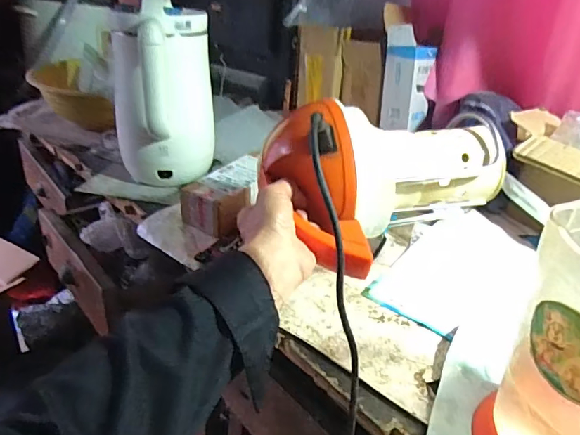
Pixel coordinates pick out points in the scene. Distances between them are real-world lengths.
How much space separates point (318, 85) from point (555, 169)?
512 mm

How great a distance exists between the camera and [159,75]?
674 millimetres

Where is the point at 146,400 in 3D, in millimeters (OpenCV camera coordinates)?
(-95, 121, 297)

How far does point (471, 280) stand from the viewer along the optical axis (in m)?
0.611

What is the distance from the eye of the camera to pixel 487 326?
1.746 ft

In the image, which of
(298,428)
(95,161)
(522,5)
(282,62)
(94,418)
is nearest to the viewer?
(94,418)

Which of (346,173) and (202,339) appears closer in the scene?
(202,339)

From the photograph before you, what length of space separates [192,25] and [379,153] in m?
0.399

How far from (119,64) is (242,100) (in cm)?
50.1

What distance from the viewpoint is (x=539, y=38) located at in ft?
2.559

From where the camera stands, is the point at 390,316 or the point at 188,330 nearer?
the point at 188,330

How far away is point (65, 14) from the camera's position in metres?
1.178

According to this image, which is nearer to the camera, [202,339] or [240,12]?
[202,339]

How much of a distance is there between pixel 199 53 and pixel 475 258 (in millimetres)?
531

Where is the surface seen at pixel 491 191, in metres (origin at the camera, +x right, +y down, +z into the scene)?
(0.232, -0.030, 0.542)

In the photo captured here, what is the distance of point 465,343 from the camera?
0.506 metres

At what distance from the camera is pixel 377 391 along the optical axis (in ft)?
1.474

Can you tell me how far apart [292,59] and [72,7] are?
0.611 meters

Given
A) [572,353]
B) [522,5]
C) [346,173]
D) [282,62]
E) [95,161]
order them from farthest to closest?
[282,62], [95,161], [522,5], [346,173], [572,353]

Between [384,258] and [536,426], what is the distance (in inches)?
13.12

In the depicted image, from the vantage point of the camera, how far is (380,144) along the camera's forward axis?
0.497m

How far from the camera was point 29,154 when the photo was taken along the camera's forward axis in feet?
3.627

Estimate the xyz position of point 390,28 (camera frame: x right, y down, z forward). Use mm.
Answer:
(181, -342, 851)
